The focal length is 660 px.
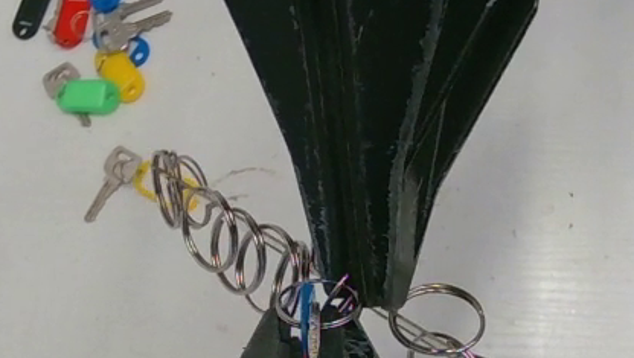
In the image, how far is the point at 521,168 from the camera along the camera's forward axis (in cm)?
35.8

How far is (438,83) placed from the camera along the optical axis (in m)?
0.132

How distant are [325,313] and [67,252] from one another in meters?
0.328

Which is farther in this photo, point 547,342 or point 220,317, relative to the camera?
point 220,317

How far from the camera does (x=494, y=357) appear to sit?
0.330 m

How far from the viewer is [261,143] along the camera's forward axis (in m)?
0.404

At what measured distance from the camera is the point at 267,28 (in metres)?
0.114

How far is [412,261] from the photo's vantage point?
0.494 ft

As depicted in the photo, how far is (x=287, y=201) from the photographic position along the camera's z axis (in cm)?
38.8

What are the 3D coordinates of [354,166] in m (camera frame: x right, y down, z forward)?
(0.007, -0.002, 0.124)

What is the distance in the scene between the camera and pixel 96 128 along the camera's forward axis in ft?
1.443

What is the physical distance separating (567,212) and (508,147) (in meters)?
0.048

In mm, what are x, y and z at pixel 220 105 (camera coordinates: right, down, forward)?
(-60, -45, 420)

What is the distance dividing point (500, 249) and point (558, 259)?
0.030 meters

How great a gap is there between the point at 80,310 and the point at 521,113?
28.6 cm

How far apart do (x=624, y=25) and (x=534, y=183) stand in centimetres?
10.2

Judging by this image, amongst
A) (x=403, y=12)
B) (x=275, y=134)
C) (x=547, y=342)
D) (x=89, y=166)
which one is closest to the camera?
(x=403, y=12)

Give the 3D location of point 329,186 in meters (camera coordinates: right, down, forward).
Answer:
(0.003, 0.002, 0.129)

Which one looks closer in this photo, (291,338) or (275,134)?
(291,338)

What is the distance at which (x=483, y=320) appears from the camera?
1.102ft

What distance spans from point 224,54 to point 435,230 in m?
0.178

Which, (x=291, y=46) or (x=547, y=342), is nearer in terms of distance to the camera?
(x=291, y=46)

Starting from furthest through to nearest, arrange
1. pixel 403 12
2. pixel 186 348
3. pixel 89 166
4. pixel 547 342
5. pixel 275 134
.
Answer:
pixel 89 166 → pixel 275 134 → pixel 186 348 → pixel 547 342 → pixel 403 12
